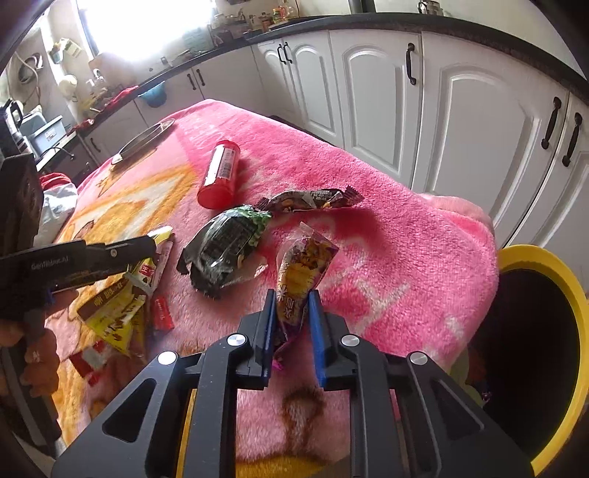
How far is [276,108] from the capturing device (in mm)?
1390

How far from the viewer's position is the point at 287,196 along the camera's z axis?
164 mm

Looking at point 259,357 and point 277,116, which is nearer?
point 259,357

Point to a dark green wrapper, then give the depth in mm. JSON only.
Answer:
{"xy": [223, 250], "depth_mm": 146}

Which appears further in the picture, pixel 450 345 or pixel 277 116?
pixel 277 116

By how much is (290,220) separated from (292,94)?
1220 mm

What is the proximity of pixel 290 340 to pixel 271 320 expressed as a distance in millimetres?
27

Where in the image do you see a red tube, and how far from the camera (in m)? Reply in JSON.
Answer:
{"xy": [219, 175], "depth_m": 0.189}

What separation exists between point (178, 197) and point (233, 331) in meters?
0.174

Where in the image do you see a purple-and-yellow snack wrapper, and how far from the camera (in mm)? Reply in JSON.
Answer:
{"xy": [303, 260], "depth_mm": 121}

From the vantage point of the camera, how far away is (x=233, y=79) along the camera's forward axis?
46.41 inches

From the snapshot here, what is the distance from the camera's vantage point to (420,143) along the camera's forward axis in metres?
0.567

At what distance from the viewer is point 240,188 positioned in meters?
0.211

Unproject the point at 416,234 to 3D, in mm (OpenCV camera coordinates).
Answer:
(85, -5, 139)

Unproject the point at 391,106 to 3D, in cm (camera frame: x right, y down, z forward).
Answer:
(31.4, -43.1, 57.7)

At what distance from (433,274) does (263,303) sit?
4.21 inches

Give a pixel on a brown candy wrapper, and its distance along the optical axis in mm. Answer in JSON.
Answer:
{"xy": [309, 198], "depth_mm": 155}

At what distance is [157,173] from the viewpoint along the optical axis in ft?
0.950

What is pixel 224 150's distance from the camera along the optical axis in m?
0.219

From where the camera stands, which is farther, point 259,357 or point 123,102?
point 123,102

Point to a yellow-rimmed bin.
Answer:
(545,258)

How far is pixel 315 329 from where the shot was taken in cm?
8.8
